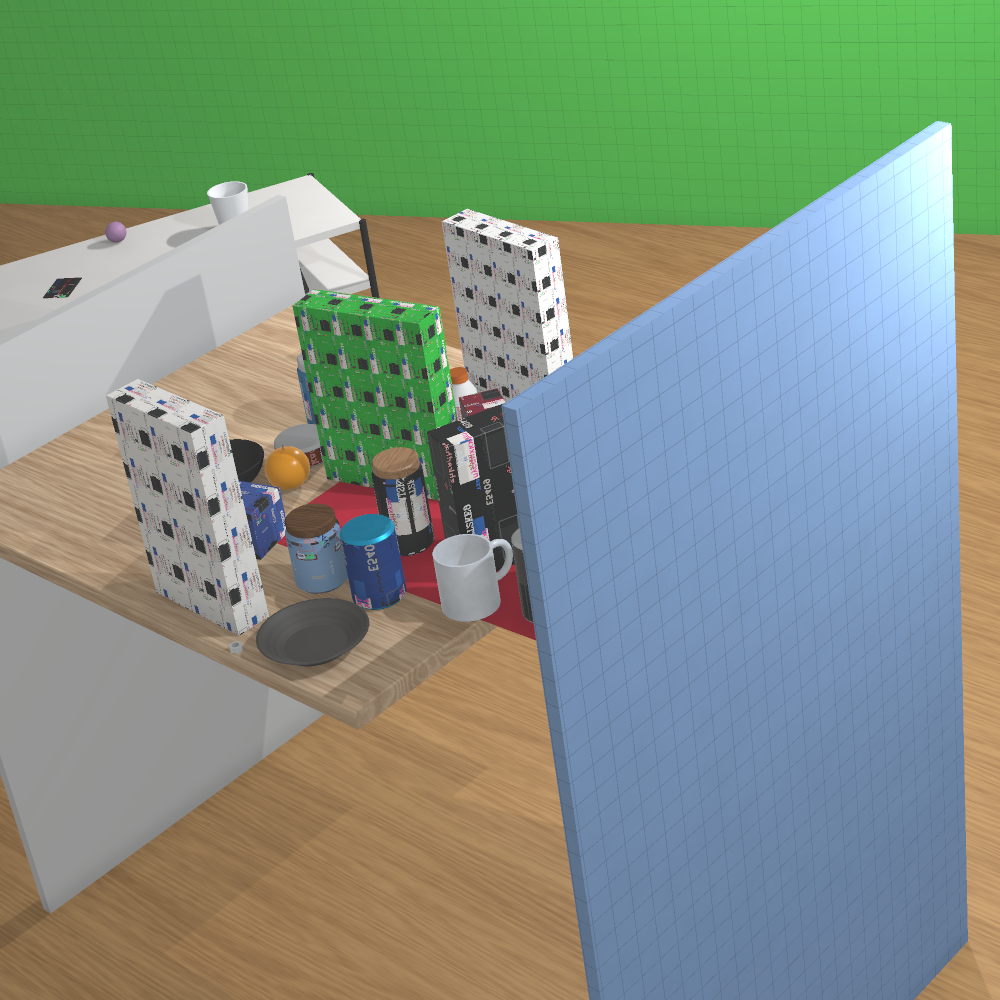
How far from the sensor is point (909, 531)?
110.49 inches

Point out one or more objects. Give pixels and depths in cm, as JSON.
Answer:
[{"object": "plate", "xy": [312, 631], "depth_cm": 280.4}]

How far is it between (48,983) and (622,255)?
2751mm

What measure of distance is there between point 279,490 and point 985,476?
1958mm

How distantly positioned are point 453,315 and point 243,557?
2.69 m

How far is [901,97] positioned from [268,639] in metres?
3.07

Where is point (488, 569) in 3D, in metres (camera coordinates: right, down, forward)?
(-0.015, 0.090, 2.761)

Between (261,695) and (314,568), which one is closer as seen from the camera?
(314,568)

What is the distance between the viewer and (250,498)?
117.29 inches

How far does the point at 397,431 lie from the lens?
3023 millimetres

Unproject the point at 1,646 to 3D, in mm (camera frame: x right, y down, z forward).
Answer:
(-799, 235, 3404)

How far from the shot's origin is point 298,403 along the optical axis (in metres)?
3.37

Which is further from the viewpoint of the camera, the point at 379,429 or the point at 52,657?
the point at 52,657

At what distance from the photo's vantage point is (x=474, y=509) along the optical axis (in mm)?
2815

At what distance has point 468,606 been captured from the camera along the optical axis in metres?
2.77

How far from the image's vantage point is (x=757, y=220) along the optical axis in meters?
5.61

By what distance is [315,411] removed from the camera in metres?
3.08

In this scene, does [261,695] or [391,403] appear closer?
[391,403]
